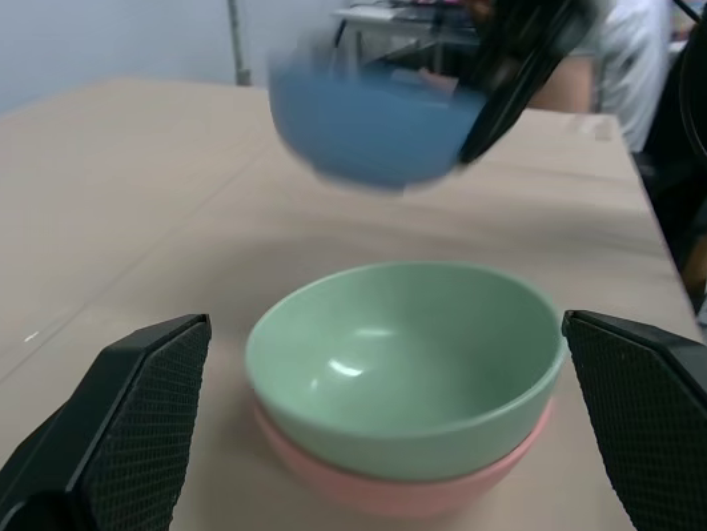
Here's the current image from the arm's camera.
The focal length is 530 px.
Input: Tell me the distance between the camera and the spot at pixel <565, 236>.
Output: 0.442 meters
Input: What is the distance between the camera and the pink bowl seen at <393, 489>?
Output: 0.186 meters
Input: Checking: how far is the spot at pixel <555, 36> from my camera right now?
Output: 0.278 meters
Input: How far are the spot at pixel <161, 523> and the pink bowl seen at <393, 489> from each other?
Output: 0.128 meters
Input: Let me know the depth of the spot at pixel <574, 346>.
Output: 0.101 meters
